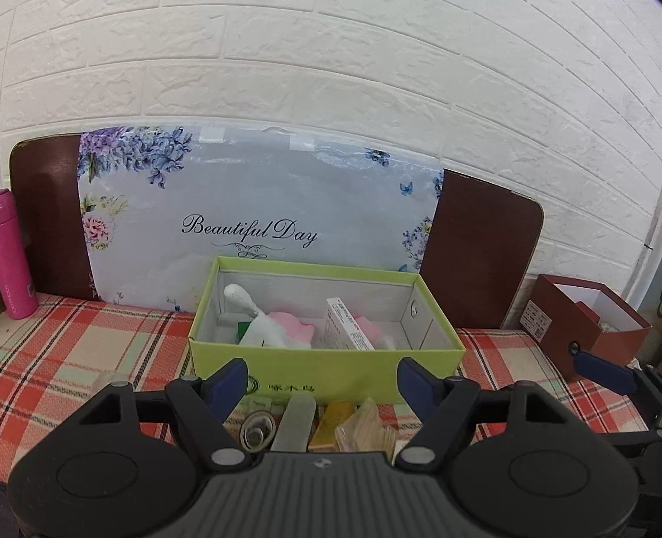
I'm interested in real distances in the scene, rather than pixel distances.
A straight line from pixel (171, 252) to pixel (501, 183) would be 48.4 cm long.
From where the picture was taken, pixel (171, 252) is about 39.0 cm away.
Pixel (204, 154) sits 34.1 cm from the camera.
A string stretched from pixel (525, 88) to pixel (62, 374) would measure 73.0 cm.
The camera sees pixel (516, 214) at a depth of 43.3 cm.
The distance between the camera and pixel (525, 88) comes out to 36.1 cm.
